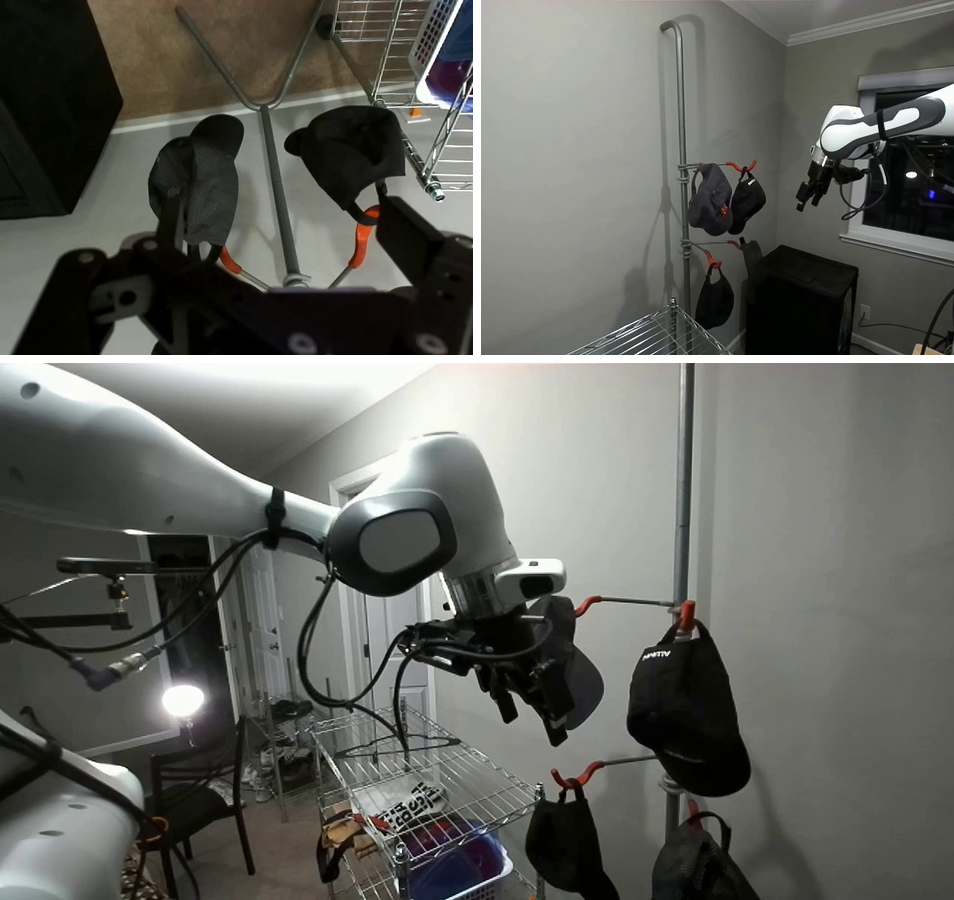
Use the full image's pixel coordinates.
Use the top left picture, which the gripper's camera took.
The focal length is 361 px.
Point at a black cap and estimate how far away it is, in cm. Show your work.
Pixel: (351, 148)
Edge pixels: (312, 175), (399, 122)
Span in the image = sqrt((399 - 312)^2 + (175 - 122)^2) = 102 px
Actual span: about 16.2 cm
Depth = focal length * actual span / span in the image = 361 * 16.2 / 102 = 57.3 cm
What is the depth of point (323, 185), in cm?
56.8
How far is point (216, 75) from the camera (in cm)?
155.4
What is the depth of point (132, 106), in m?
1.659
